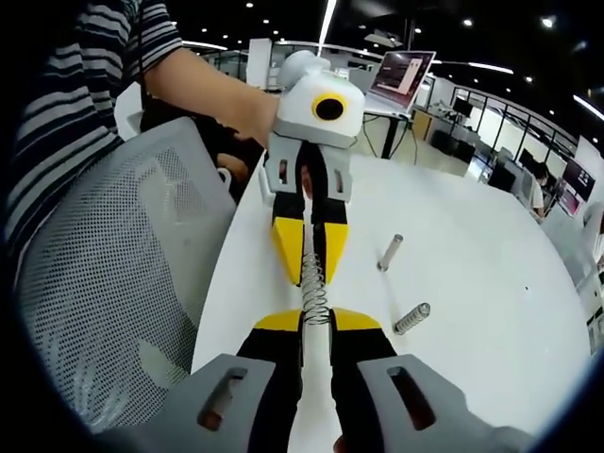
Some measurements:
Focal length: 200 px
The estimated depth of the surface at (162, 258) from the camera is 177 mm.
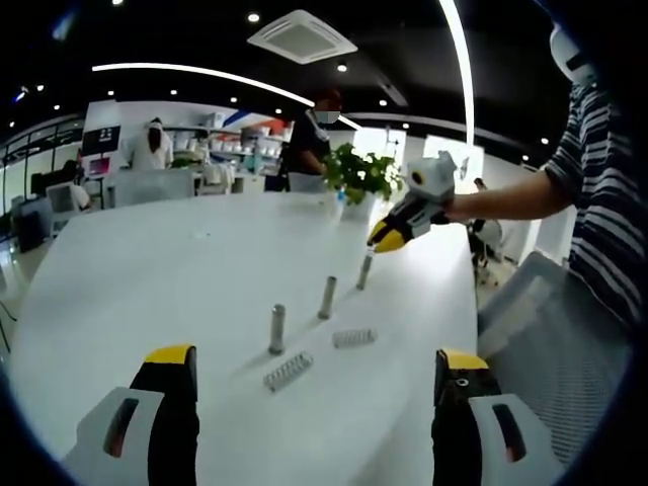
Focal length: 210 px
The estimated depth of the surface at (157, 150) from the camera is 1384 mm.
